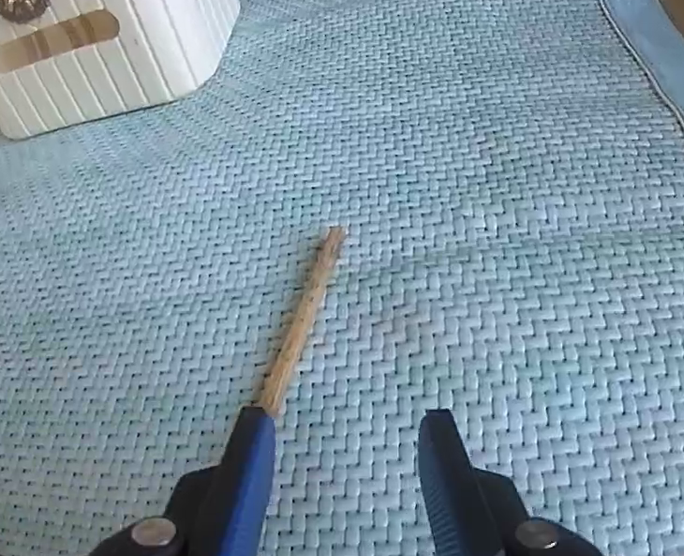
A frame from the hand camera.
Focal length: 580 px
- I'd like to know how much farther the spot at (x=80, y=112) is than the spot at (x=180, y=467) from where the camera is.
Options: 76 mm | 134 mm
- 134 mm
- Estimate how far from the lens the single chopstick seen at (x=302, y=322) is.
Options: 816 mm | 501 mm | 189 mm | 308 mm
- 189 mm
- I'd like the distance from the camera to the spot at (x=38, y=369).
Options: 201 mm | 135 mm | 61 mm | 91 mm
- 201 mm
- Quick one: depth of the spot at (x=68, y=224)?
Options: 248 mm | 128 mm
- 248 mm
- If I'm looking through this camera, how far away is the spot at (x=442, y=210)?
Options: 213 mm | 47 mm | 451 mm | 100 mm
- 213 mm
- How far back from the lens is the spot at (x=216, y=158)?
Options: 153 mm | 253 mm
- 253 mm
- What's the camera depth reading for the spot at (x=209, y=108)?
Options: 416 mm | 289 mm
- 289 mm
